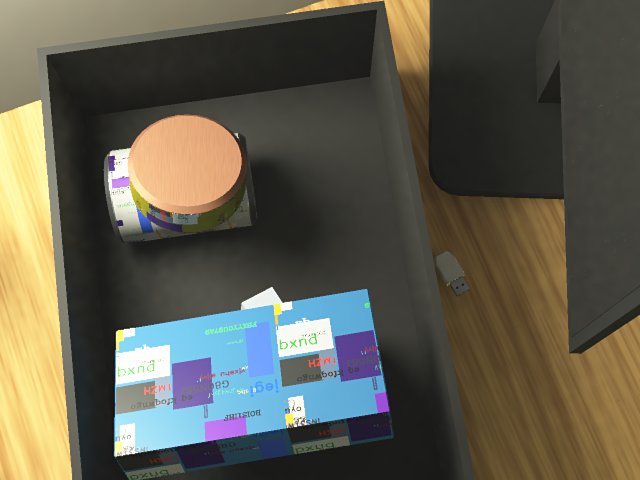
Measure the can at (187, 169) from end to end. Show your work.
True size: about 8.7 cm
Endpoints: (187, 115), (187, 232)
Size in the image = 232 - 115 = 117 px
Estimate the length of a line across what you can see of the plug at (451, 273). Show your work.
True size: about 3.5 cm
Endpoints: (441, 255), (462, 292)
Size in the image = sqrt((462 - 441)^2 + (292 - 255)^2) = 43 px
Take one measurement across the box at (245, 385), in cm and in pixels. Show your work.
True size: about 17.7 cm
Endpoints: (115, 407), (381, 363)
Size in the image = sqrt((381 - 115)^2 + (407 - 363)^2) = 270 px
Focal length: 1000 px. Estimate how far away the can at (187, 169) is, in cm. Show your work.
Distance from the camera = focal length * true size / size in the image = 1000 * 8.7 / 117 = 74.4 cm
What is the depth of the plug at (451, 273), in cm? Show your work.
Distance from the camera = focal length * true size / size in the image = 1000 * 3.5 / 43 = 81.4 cm
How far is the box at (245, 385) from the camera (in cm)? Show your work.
Distance from the camera = focal length * true size / size in the image = 1000 * 17.7 / 270 = 65.6 cm
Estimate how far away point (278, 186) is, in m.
0.83
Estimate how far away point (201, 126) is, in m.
0.73
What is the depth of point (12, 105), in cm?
121.0
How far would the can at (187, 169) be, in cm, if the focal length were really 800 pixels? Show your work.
Distance from the camera = focal length * true size / size in the image = 800 * 8.7 / 117 = 59.5 cm
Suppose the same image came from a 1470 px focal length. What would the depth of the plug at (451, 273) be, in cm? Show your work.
Distance from the camera = focal length * true size / size in the image = 1470 * 3.5 / 43 = 119.7 cm
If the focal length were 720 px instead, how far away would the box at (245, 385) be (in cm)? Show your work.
Distance from the camera = focal length * true size / size in the image = 720 * 17.7 / 270 = 47.2 cm
